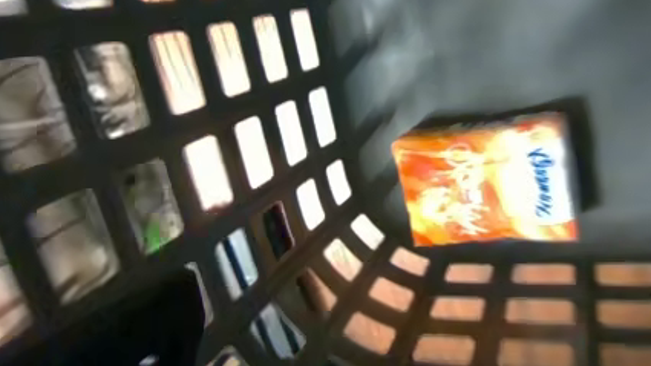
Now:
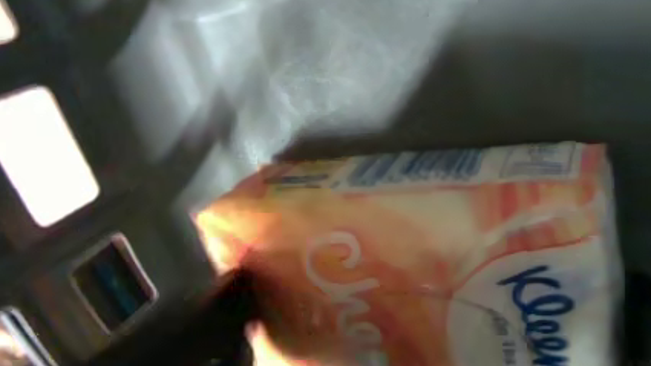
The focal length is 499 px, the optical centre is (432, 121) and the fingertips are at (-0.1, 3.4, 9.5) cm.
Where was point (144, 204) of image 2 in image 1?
[348, 150]
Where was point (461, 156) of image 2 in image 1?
[503, 120]
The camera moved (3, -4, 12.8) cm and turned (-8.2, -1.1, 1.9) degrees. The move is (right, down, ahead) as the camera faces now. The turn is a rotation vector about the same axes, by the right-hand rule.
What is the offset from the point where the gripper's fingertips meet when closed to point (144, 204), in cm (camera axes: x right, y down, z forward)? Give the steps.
Same point in image 1: (348, 150)
Lens distortion: small
Without the rotation = (348, 150) rotated by (8.2, 1.1, -1.9) degrees = (358, 81)
Disparity in x = 358 - 144 = 214 px
Pixels from centre = 358 - 432 = -74 px
Depth = (focal length * move right - pixels from centre * move ahead) / disparity = (499 * 3 - (-74) * 12.8) / 214 = (1497 - (-947.2)) / 214 = 2444.2 / 214 = 11.4 cm
Right of the camera = (x - centre x) * depth / focal length = (144 - 432) * 11.4 / 499 = -6.6 cm
Down from the camera = (y - centre y) * depth / focal length = (204 - 121) * 11.4 / 499 = 1.9 cm
Offset = (right, down, depth) - fingertips = (-6.6, 1.9, 11.4) - (-0.1, 3.4, 9.5) = (-6.5, -1.5, 1.9) cm
Between the fingers? no
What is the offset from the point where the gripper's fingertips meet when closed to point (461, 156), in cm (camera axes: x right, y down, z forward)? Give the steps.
Same point in image 1: (503, 120)
Lens distortion: small
Without the rotation = (503, 120) rotated by (8.2, 1.1, -1.9) degrees = (512, 45)
Disparity in y = 45 - 156 = -111 px
Pixels from centre = 45 - 121 = -76 px
Depth = (focal length * move down - pixels from centre * move ahead) / disparity = (499 * (-4) - (-76) * 12.8) / (-111) = (-1996 - (-972.8)) / (-111) = -1023.2 / (-111) = 9.2 cm
Right of the camera = (x - centre x) * depth / focal length = (461 - 432) * 9.2 / 499 = 0.5 cm
Down from the camera = (y - centre y) * depth / focal length = (156 - 121) * 9.2 / 499 = 0.6 cm
Offset = (right, down, depth) - fingertips = (0.5, 0.6, 9.2) - (-0.1, 3.4, 9.5) = (0.6, -2.8, -0.3) cm
Between the fingers? no
